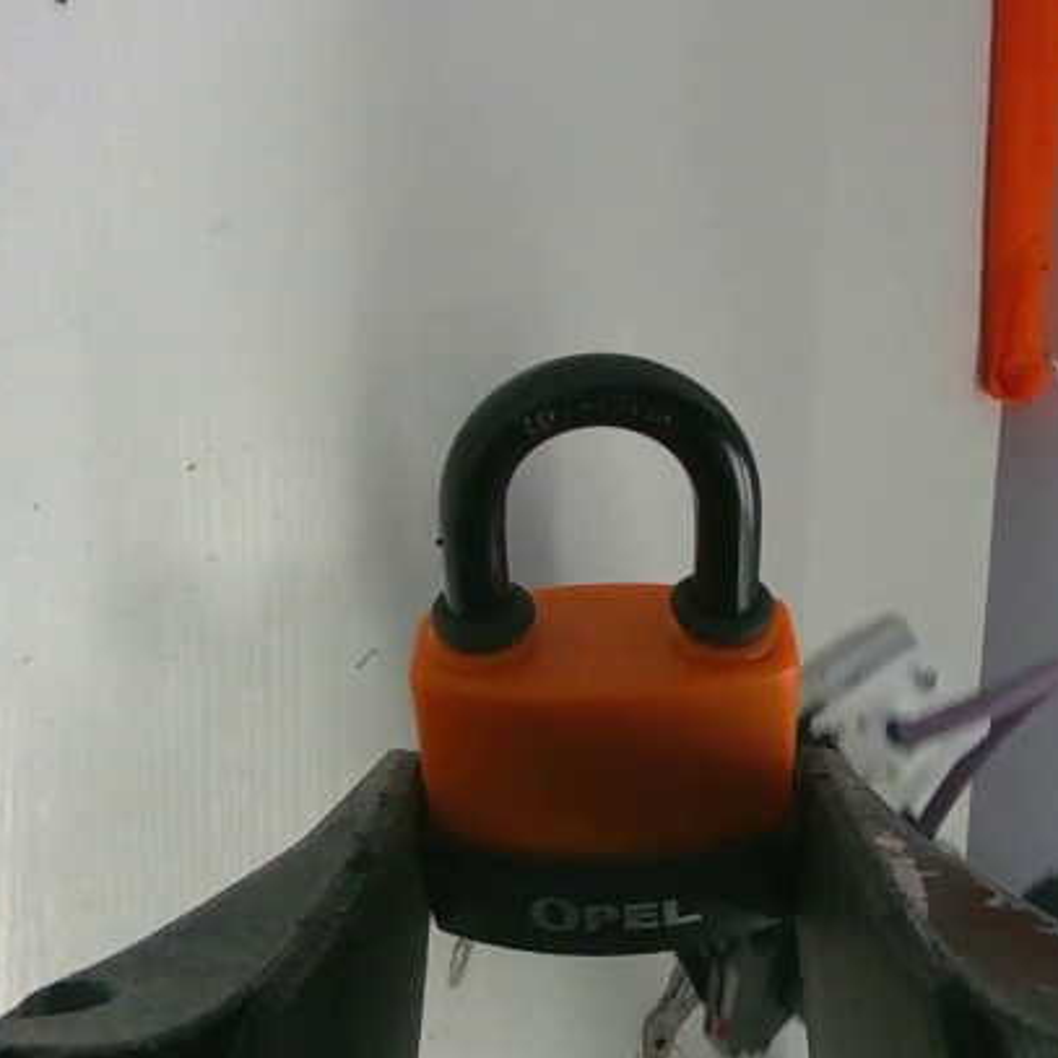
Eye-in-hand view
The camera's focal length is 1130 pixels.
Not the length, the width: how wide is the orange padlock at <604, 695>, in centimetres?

Close to 4.1 centimetres.

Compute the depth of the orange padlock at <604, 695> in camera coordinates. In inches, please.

I'd estimate 4.6 inches.

